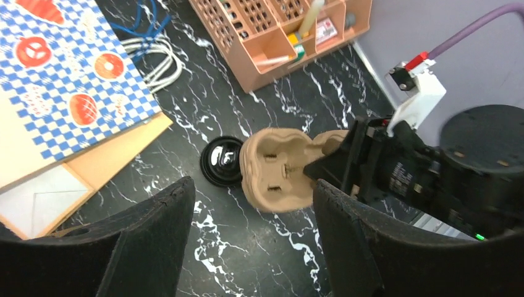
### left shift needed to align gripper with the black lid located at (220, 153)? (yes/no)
Yes.

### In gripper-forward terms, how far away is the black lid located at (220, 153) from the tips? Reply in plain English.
Along where the gripper points, the separation between its tips and the black lid located at (220, 153) is 206mm.

